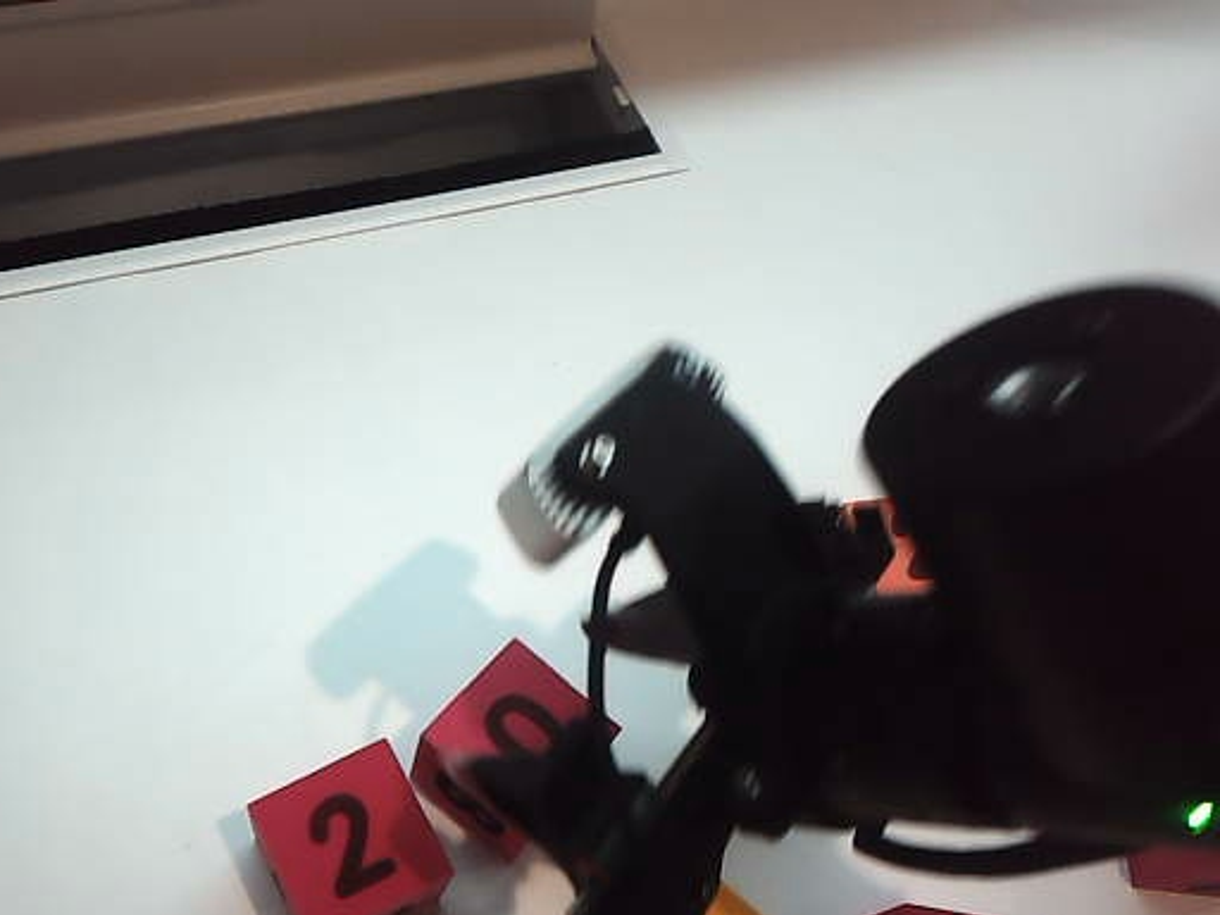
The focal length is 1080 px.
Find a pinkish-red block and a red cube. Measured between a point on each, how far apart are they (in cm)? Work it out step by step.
Pinkish-red block: pixel (1164, 868), depth ≈ 41.4 cm
Red cube: pixel (353, 851), depth ≈ 34.5 cm
Offset across the image ≈ 30.2 cm
Depth offset = 41.4 - 34.5 = 6.9 cm
Total distance = √(offset across the image² + depth offset²) = √(30.2² + 6.9²) = 31.0 cm
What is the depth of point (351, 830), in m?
0.348
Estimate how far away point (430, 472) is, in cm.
47.1
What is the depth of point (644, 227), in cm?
55.3
